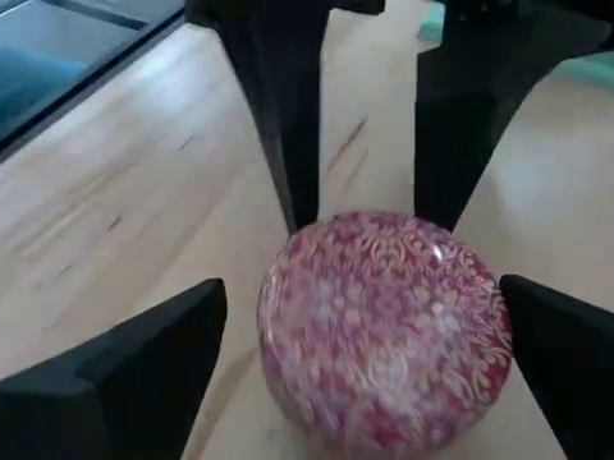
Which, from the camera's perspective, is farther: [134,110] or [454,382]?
[134,110]

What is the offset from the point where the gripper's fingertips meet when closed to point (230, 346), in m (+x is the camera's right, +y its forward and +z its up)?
(-0.040, 0.027, -0.019)

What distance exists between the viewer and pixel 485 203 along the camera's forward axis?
17.4 cm

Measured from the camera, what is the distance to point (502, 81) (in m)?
0.123

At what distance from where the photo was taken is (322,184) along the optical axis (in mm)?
183

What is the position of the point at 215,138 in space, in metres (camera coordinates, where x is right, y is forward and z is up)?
(-0.043, 0.197, 0.043)

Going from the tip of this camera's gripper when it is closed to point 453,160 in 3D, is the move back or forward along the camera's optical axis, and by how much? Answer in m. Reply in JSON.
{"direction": "forward", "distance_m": 0.027}

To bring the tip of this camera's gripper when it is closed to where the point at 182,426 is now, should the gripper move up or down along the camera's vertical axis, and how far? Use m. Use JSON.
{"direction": "down", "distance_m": 0.020}

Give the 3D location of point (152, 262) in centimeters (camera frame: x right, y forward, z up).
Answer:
(-5.6, 15.5, -1.2)

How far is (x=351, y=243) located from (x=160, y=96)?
0.507 feet

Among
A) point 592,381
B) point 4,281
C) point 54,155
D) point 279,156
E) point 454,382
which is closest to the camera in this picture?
point 592,381

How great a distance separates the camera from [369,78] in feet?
0.748

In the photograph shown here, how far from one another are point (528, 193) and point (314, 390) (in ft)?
0.448

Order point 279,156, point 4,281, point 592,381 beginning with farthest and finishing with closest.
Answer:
point 4,281 > point 279,156 > point 592,381

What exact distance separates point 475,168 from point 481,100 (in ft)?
0.069

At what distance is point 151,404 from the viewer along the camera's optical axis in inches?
2.76

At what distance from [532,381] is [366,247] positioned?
0.049m

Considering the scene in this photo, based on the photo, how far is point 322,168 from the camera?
0.189 meters

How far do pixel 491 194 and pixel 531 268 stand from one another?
39mm

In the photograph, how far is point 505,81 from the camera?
0.123 m

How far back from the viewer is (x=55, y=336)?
13.8cm

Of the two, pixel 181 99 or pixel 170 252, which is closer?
pixel 170 252

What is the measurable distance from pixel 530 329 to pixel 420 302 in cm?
2.5

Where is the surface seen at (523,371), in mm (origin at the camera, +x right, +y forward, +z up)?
(49, 91, -32)

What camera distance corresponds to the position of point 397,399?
0.297 feet

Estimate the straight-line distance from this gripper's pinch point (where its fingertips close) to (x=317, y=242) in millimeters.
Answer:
21

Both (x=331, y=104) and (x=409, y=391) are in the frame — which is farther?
(x=331, y=104)
